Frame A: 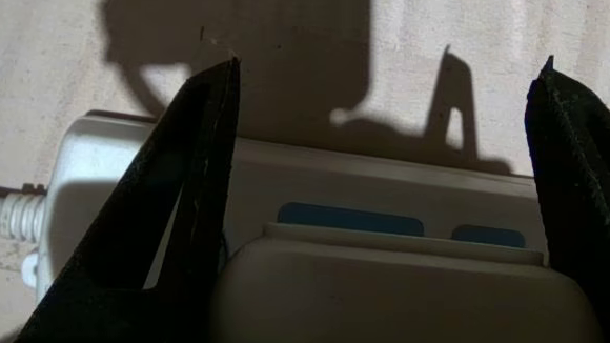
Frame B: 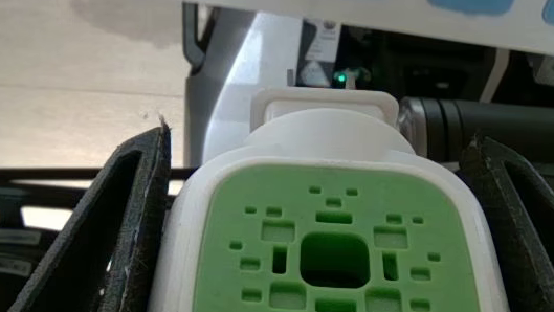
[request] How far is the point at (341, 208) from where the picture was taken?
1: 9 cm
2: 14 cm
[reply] 1
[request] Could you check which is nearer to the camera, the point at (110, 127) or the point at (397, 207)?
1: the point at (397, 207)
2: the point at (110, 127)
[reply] 1
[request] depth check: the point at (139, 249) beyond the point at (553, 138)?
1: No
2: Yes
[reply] 1
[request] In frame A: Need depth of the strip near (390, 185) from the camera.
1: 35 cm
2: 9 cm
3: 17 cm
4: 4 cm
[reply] 3
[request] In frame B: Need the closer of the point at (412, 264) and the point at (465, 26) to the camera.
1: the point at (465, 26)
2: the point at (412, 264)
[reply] 2
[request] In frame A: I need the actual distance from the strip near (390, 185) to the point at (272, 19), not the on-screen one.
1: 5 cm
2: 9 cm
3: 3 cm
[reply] 1
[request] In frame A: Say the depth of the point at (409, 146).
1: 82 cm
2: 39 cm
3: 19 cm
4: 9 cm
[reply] 3
